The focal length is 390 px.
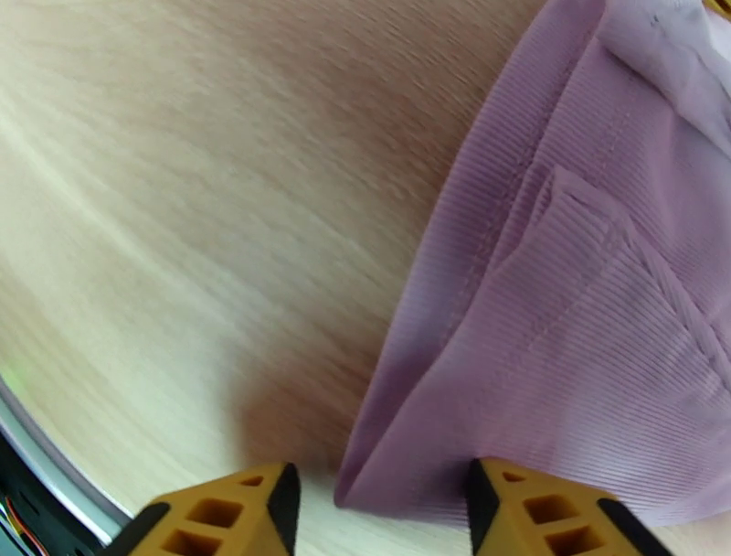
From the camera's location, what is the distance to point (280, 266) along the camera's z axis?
82 millimetres

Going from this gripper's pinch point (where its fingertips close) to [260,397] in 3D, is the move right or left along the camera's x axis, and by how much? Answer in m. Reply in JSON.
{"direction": "left", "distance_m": 0.031}

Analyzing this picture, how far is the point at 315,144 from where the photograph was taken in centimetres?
7.7

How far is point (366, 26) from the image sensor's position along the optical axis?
0.071 m

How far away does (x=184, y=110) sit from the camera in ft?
0.240

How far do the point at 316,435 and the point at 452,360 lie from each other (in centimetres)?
3.9

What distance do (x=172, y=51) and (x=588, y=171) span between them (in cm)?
10.5

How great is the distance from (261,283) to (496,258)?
52 mm

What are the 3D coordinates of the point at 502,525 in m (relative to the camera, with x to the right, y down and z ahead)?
(0.025, 0.047, 0.062)

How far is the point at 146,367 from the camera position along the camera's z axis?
0.282 ft

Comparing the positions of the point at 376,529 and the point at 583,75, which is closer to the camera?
the point at 583,75

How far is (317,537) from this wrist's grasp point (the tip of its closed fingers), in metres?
0.037

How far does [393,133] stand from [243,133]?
0.107 ft

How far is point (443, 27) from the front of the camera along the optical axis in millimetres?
71

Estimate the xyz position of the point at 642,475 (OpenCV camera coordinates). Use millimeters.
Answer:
(94, 66, 98)

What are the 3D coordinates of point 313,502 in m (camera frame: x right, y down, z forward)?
(-0.018, 0.061, 0.096)

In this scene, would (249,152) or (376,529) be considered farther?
(376,529)

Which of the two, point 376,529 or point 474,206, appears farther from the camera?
point 376,529

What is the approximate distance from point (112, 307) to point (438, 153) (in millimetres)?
89

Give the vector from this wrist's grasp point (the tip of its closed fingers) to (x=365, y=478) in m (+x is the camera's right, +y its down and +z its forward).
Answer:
(-0.006, 0.000, 0.000)

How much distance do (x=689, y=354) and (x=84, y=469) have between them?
21.0 cm

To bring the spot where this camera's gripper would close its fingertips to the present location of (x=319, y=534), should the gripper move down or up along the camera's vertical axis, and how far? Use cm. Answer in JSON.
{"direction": "down", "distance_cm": 2.7}

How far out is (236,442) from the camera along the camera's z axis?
0.091m

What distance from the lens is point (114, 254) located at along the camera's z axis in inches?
3.12

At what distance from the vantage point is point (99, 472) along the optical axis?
94mm
